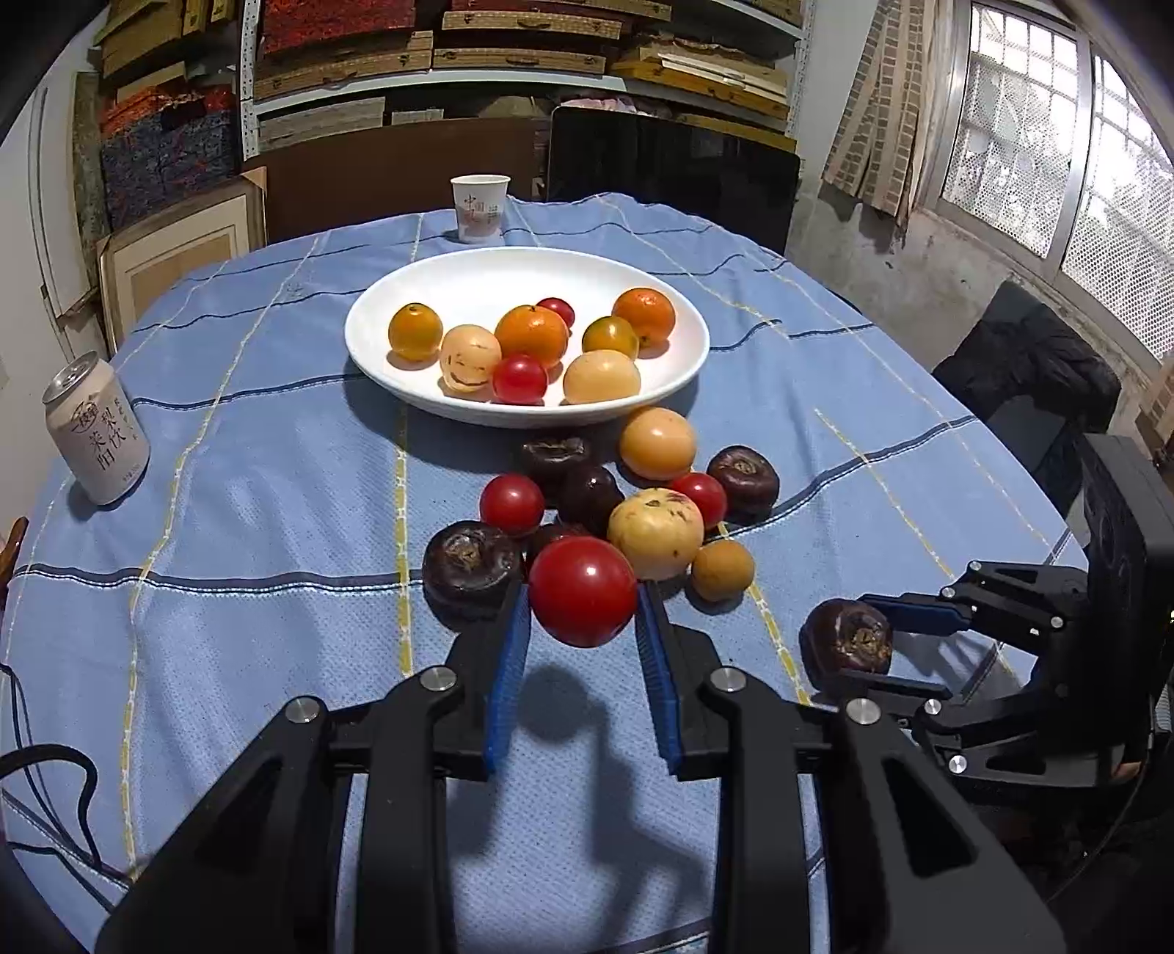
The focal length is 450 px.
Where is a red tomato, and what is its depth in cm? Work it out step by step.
Pixel: (584, 591)
Edges: (582, 536), (582, 646)
Apparent span = 646 - 536 = 110 px
True span ≈ 2.9 cm
Distance = focal length × true span / apparent span = 450 × 2.9 / 110 = 11.9 cm
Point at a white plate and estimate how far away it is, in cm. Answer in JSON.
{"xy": [412, 290], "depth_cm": 32.7}
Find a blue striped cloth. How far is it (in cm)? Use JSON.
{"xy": [257, 470], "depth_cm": 21.3}
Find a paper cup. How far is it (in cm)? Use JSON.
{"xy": [479, 208], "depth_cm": 45.8}
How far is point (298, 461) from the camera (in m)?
0.22
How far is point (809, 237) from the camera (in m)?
1.45
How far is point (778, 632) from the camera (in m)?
0.18
